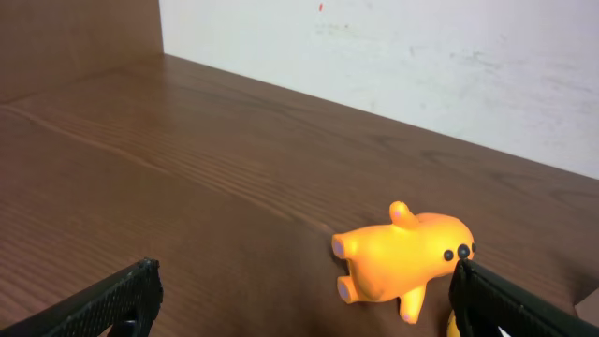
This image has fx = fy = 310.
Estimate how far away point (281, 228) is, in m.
0.328
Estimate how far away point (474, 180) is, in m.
0.472
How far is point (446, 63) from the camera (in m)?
0.522
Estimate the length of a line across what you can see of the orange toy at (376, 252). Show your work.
True size ≈ 10.6 cm
Edge pixels: (332, 238), (445, 274)
Size in the image = sqrt((445 - 332)^2 + (274 - 238)^2) = 119 px
